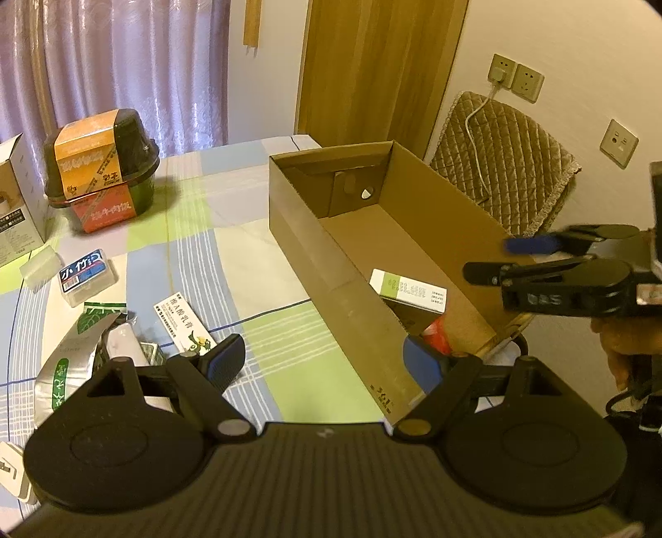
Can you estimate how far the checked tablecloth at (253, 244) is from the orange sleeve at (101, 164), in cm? about 26.5 cm
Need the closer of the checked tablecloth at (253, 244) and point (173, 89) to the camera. the checked tablecloth at (253, 244)
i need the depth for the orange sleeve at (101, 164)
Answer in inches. about 13.4 in
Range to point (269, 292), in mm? about 392 mm
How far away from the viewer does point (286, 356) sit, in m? about 0.333 m
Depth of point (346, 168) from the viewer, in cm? about 44.9 cm
